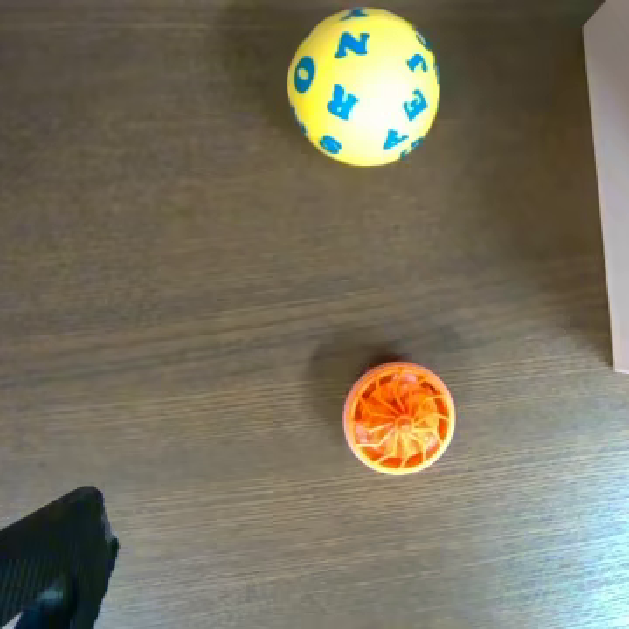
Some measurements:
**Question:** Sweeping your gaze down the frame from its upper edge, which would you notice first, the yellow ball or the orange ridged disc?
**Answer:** The yellow ball

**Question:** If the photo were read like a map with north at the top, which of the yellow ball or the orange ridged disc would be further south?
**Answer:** The orange ridged disc

